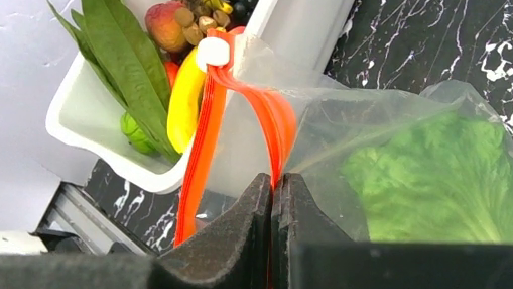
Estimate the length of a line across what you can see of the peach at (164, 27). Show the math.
True span ≈ 6.1 cm
Endpoints: (162, 3), (167, 51)
Span in pixels = √((167 - 162)² + (51 - 3)²) = 48 px
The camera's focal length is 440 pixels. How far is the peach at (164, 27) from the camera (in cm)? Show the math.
Distance from the camera = focal length · true span / span in pixels = 440 · 6.1 / 48 = 55.9 cm
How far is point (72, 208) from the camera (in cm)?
72.2
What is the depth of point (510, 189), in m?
0.335
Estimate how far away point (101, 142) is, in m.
0.527
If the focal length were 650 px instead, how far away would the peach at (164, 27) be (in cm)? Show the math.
Distance from the camera = focal length · true span / span in pixels = 650 · 6.1 / 48 = 82.6 cm
